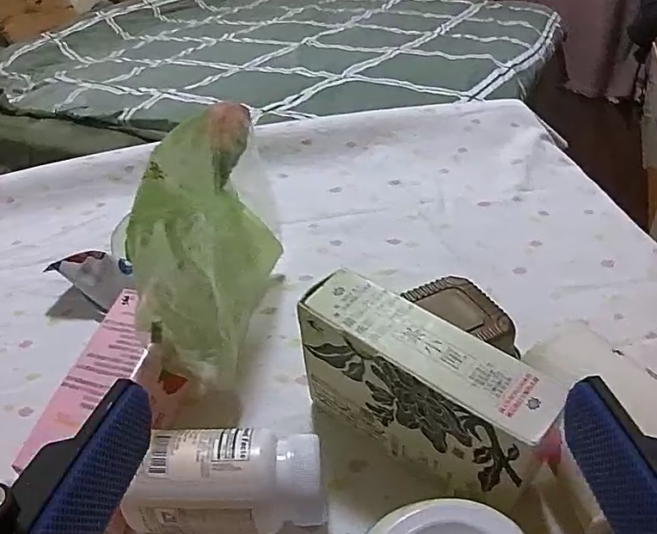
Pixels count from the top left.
- Which lies at the greater depth: the surface at <599, 22> or the surface at <223, 23>?
A. the surface at <599, 22> B. the surface at <223, 23>
- A. the surface at <599, 22>
- Which lies at the greater depth: the surface at <55, 418> or the surface at <48, 73>?
A. the surface at <48, 73> B. the surface at <55, 418>
- A. the surface at <48, 73>
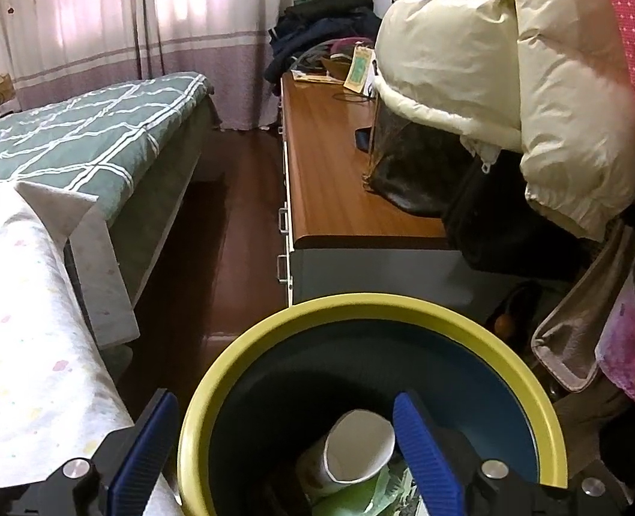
- Which lies at the greater depth: the surface at <275, 128> or the surface at <21, 145>?
A. the surface at <275, 128> B. the surface at <21, 145>
- A. the surface at <275, 128>
- Which lies at the greater depth: the surface at <436, 471> or the surface at <200, 127>?
A. the surface at <200, 127> B. the surface at <436, 471>
- A. the surface at <200, 127>
